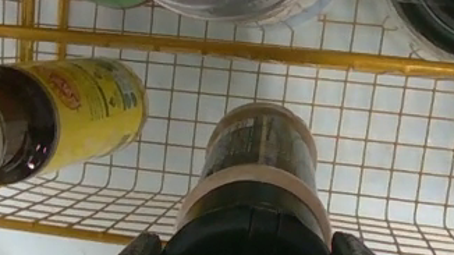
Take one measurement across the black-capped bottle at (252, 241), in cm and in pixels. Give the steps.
True size ≈ 3.5 cm
Opposite edges: (170, 241), (330, 241)
Size in the image = 330 - 170 = 160 px
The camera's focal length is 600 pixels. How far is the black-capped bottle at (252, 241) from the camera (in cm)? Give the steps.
Depth = focal length * true size / size in the image = 600 * 3.5 / 160 = 13.1 cm
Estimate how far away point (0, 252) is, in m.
0.35
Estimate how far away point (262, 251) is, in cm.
12.5
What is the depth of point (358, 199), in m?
0.32
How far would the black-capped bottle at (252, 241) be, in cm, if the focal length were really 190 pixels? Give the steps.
Depth = focal length * true size / size in the image = 190 * 3.5 / 160 = 4.2 cm
